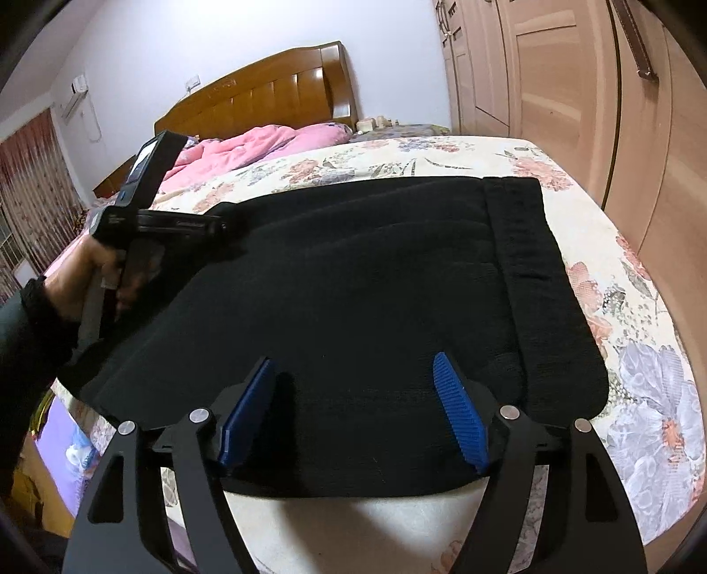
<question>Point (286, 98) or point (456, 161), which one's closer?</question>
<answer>point (456, 161)</answer>
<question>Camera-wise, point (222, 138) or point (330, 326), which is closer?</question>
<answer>point (330, 326)</answer>
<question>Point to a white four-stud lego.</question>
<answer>White four-stud lego not visible</answer>
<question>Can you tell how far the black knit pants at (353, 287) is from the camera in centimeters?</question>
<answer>16.4</answer>
